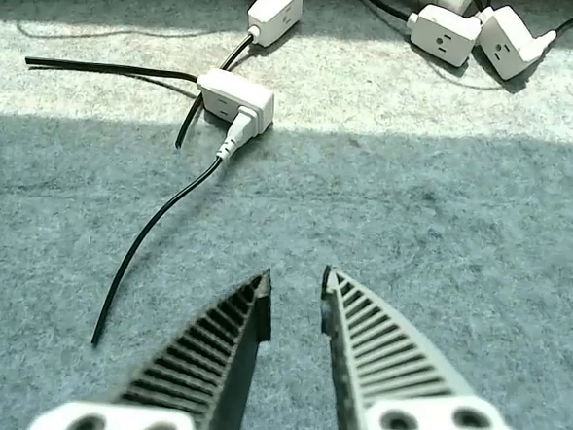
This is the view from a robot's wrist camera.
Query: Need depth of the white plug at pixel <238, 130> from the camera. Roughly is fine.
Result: 29 cm.
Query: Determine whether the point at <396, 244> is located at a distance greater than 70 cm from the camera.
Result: No.
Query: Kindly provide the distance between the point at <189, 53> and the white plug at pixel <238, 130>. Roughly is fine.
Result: 8 cm.
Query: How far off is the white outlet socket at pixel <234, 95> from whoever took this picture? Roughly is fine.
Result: 28 cm.
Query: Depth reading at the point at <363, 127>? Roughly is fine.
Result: 31 cm.
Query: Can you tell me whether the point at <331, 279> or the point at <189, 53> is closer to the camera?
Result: The point at <331, 279>.
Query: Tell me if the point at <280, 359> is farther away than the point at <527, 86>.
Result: No.
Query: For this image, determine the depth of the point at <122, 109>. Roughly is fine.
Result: 30 cm.
